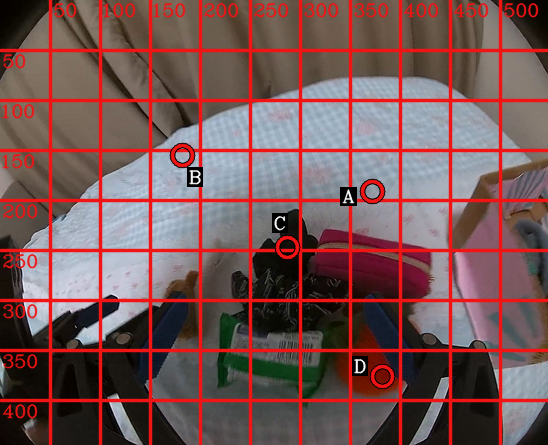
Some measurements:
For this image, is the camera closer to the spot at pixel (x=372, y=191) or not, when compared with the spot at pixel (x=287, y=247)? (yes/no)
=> no
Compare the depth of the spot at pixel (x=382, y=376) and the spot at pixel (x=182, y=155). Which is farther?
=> That's the spot at pixel (x=182, y=155).
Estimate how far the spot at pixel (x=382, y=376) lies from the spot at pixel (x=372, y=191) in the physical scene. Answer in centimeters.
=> Around 21.7 cm.
